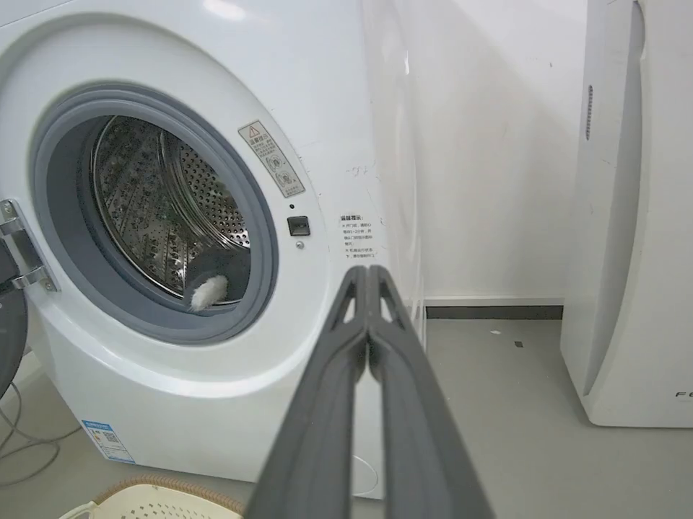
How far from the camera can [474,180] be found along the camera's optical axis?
807 mm

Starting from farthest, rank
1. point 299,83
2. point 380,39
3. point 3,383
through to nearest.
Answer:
1. point 3,383
2. point 380,39
3. point 299,83

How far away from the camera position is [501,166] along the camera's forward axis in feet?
2.554

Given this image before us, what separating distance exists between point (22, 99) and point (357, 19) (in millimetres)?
405

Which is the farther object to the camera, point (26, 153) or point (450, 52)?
point (450, 52)

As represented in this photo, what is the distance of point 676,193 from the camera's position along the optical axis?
0.402 meters

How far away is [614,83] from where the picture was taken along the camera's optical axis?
1.394ft

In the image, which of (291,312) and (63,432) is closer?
(291,312)

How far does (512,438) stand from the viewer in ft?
2.100

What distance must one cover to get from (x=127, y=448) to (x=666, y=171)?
95.4 cm

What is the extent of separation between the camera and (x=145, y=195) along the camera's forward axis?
0.750 meters

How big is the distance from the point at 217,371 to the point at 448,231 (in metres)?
0.614

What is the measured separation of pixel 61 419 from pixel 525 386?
3.621ft

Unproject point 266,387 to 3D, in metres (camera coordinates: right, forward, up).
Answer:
(-0.110, 0.490, -0.175)

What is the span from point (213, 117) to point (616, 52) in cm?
48.6

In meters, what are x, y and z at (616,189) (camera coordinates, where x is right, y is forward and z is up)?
(0.367, 0.461, 0.096)

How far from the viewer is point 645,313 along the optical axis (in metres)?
0.481

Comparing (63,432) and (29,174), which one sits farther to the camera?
(63,432)

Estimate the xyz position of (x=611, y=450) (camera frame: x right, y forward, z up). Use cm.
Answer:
(45.8, 58.1, -33.3)

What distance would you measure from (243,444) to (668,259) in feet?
2.194

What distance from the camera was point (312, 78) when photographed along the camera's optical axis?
0.303m

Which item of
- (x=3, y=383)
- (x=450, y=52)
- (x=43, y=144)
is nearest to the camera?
(x=43, y=144)

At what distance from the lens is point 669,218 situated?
416 mm
